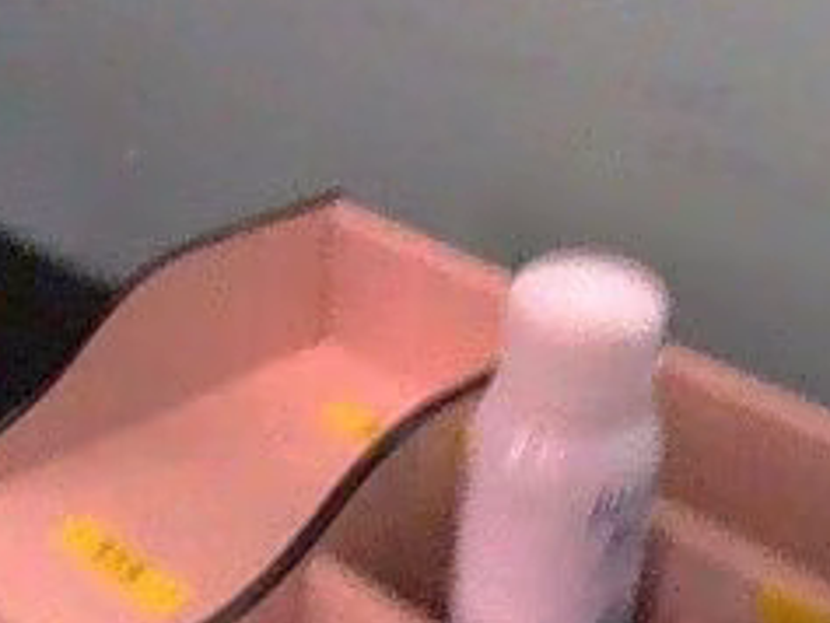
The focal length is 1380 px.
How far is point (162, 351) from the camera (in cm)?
45.0
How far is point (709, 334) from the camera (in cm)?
48.4
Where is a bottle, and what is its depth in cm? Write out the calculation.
Position in the image: (562, 449)
Edge pixels: (466, 460), (657, 486)
Apparent size = √((657 - 466)² + (486 - 460)²) = 193 px
Real size ≈ 4.3 cm
Distance from the camera = focal length · real size / apparent size = 1380 · 4.3 / 193 = 30.7 cm
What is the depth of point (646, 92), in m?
0.47
